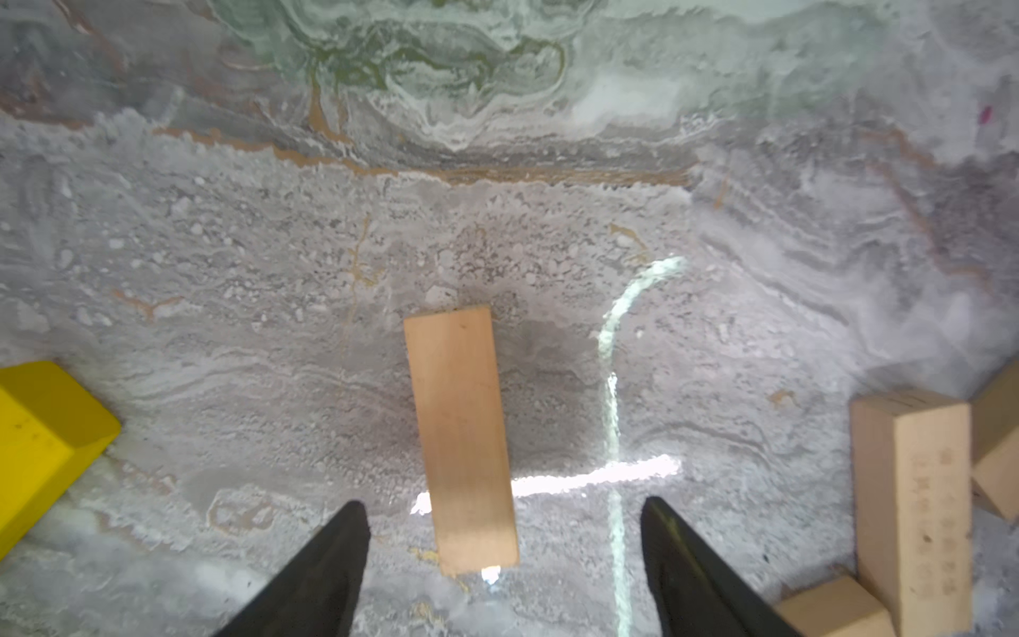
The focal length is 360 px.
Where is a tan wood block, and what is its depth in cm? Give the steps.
Position in the image: (459, 436)
Edge pixels: (446, 312), (483, 568)
Size in pixels = sqrt((483 - 446)^2 + (568 - 312)^2) = 259 px
Physical size ≈ 7.4 cm
Depth = focal length * physical size / size in pixels = 360 * 7.4 / 259 = 10.3 cm
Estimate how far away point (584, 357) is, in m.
0.12
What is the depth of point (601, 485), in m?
0.12
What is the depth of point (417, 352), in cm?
10.1
